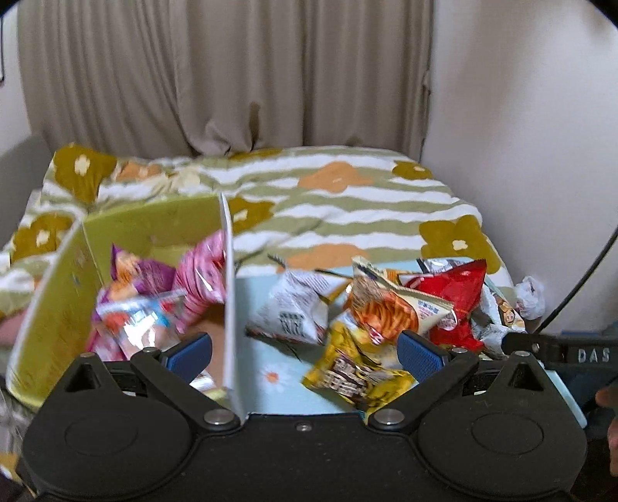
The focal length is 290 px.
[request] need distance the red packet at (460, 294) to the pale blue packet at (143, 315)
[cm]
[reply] 33.8
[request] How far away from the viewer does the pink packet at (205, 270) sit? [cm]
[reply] 33.3
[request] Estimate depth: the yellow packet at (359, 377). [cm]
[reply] 26.1
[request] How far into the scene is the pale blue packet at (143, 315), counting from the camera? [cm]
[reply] 26.6
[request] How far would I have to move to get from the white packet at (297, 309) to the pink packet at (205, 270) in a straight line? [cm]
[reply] 12.4
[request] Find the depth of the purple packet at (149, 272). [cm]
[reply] 33.3
